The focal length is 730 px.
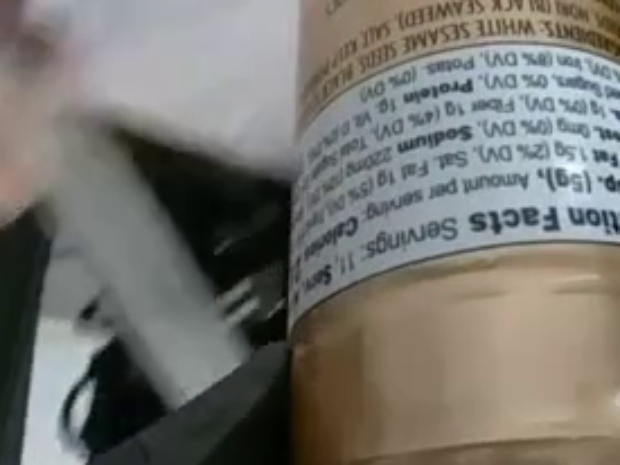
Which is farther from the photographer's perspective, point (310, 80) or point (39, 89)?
point (39, 89)

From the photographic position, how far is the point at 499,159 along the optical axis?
0.086 meters

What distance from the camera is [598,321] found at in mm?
77

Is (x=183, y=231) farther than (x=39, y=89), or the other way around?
(x=183, y=231)

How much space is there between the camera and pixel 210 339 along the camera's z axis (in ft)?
0.816

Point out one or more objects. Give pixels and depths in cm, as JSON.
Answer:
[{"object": "printed white label", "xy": [488, 224], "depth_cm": 8.2}]

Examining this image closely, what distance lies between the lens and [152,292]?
0.242 meters

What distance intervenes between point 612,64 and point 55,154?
13.1cm

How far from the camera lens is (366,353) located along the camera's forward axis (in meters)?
0.084

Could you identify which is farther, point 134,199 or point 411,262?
point 134,199

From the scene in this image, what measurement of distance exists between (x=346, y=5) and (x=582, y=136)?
0.040 meters

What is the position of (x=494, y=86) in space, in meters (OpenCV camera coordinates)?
(0.023, -0.018, 0.090)

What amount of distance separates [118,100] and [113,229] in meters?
0.047

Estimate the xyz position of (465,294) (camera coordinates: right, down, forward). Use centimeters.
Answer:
(1.7, 0.7, 8.0)

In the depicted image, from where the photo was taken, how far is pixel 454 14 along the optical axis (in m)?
0.096

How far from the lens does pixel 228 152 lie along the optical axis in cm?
27.1

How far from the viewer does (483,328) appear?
7.8 cm

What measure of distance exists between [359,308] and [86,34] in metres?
0.121
